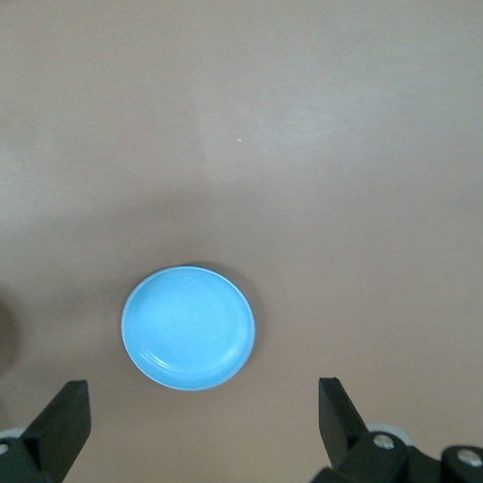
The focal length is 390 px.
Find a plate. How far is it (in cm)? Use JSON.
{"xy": [188, 319], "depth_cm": 60.2}
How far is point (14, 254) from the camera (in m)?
0.597
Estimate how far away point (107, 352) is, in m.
0.626
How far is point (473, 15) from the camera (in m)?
0.521
